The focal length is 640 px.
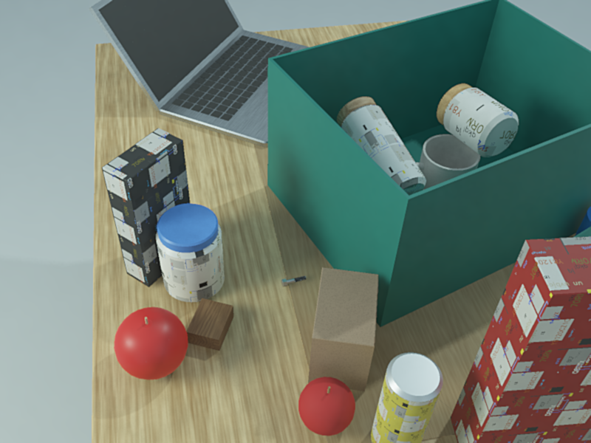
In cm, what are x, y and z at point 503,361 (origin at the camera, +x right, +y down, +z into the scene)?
(18.3, 12.3, 56.0)

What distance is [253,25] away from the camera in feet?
8.596

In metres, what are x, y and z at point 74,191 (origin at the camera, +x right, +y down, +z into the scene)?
(-0.652, -0.089, 1.884)

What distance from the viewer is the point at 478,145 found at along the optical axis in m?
0.842

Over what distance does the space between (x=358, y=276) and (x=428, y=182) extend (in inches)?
8.86

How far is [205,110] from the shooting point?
3.564 ft

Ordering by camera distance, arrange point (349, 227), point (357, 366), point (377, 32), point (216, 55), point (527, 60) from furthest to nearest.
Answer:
point (216, 55) → point (527, 60) → point (377, 32) → point (349, 227) → point (357, 366)

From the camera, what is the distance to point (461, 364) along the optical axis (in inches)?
30.05

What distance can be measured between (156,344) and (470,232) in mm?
385

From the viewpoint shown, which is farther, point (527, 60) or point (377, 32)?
point (527, 60)

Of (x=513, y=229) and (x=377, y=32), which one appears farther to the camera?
(x=377, y=32)

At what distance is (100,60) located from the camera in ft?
3.975

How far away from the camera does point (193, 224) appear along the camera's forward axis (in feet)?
2.504

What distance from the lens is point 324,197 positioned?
0.812 metres

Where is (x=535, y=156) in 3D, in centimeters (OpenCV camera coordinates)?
(27.1, -7.4, 71.8)

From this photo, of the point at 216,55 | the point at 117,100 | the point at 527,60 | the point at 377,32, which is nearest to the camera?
the point at 377,32

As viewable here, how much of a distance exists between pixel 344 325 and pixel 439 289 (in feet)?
0.611

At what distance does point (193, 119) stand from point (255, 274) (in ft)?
1.128

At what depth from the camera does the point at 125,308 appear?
806mm

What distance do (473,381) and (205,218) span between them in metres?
0.358

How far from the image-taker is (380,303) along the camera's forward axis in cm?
77.5

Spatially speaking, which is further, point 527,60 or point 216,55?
point 216,55

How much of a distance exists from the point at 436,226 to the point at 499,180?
8.7cm
